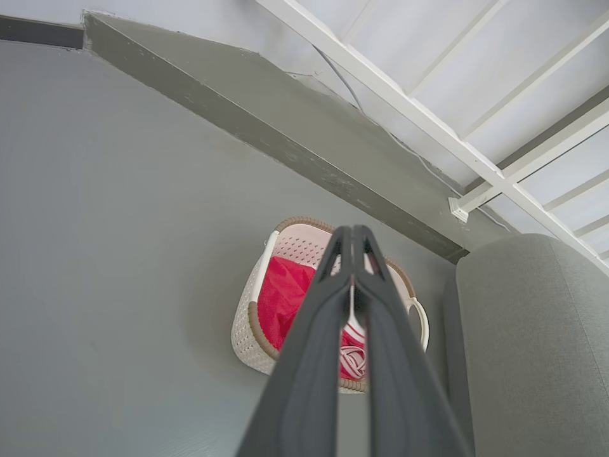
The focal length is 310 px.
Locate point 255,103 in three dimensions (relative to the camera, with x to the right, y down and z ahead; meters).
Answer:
(-0.108, -0.278, 0.694)

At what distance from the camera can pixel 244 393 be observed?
1.516ft

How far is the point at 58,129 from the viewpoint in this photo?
1.712 ft

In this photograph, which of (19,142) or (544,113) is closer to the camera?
(19,142)

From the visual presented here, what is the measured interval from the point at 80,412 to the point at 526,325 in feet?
2.139

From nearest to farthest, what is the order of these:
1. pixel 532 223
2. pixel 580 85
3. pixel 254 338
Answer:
1. pixel 254 338
2. pixel 580 85
3. pixel 532 223

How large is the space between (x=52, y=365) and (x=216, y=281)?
0.219 m

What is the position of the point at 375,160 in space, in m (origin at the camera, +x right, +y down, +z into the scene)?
(0.200, -0.192, 0.849)

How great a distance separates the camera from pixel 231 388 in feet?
1.503

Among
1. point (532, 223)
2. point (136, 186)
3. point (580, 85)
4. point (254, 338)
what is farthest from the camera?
point (532, 223)

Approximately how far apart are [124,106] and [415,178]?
0.750 m

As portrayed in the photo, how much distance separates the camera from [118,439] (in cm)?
37.3

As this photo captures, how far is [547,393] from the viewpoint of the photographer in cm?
42.6

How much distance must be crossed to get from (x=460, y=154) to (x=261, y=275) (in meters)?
0.655

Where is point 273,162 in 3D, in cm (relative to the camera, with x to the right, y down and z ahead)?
(-7.0, -15.4, 73.5)

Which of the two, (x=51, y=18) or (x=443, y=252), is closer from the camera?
(x=51, y=18)

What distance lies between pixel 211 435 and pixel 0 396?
23.0 centimetres

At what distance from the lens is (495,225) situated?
1.077m

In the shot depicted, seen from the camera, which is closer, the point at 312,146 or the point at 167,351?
the point at 167,351

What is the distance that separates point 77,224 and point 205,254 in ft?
0.588

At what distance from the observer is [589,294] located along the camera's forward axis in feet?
1.617

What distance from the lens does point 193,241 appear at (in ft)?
1.780

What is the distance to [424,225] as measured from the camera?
0.817m
